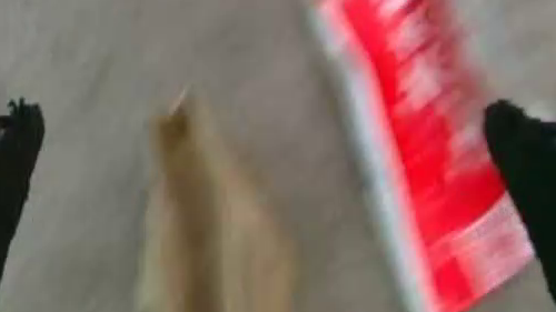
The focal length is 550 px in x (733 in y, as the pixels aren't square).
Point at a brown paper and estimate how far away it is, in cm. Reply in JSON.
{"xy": [220, 279], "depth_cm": 24.0}
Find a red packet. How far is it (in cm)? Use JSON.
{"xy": [427, 136], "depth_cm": 28.0}
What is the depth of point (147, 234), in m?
0.288
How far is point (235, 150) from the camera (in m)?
0.303
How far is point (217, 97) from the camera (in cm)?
31.3
